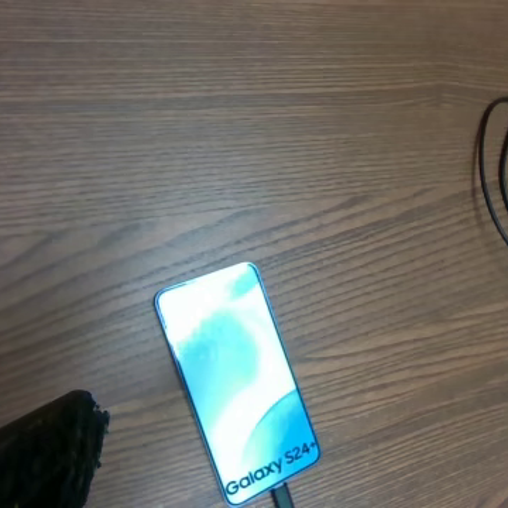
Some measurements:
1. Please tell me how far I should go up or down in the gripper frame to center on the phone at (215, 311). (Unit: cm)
10.6 centimeters down
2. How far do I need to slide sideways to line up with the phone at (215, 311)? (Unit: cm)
7.7 centimeters left
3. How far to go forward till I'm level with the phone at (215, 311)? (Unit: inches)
About 8.0 inches
